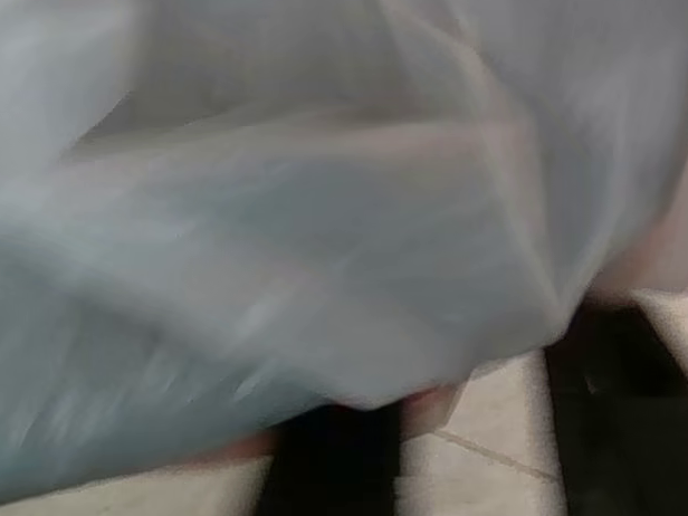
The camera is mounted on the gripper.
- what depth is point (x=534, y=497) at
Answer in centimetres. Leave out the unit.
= 39.7
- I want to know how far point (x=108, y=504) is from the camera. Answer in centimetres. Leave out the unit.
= 39.7
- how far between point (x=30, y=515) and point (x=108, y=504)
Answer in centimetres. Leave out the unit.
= 4.3
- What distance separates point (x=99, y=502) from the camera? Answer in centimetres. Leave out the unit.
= 40.2
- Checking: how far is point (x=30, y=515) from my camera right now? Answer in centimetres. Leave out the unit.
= 40.1
